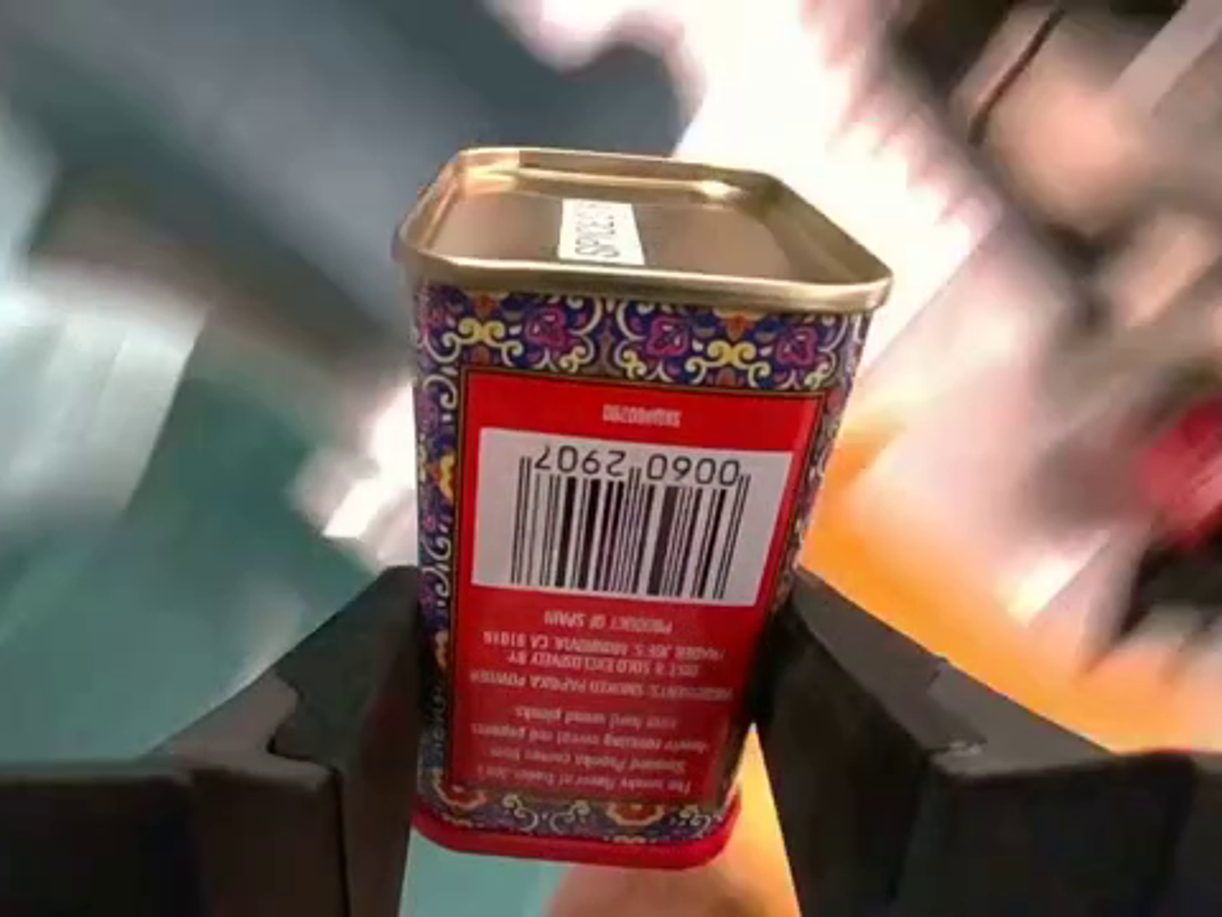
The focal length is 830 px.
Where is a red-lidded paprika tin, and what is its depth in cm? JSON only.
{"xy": [647, 296], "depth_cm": 7.1}
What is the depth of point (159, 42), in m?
0.35
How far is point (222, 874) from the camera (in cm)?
4.4
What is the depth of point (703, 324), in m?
0.07
